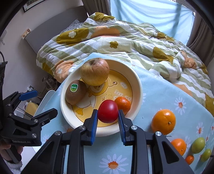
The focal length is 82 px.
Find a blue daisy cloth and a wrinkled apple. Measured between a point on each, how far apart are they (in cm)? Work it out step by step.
Blue daisy cloth: at (160, 96), depth ≈ 19.0 cm
Wrinkled apple: at (94, 71), depth ≈ 16.7 cm
Gap across the image ≈ 18.0 cm
Depth gap = 19.0 − 16.7 = 2.3 cm
Straight-line distance = √(gap across the image² + depth gap²) = √(18.0² + 2.3²) = 18.1 cm
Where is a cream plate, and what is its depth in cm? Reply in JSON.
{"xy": [139, 85], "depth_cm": 17.4}
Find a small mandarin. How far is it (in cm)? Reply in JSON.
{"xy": [122, 103], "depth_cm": 15.5}
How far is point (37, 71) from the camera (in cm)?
84.0
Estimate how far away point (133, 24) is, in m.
0.746
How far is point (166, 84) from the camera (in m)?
0.201
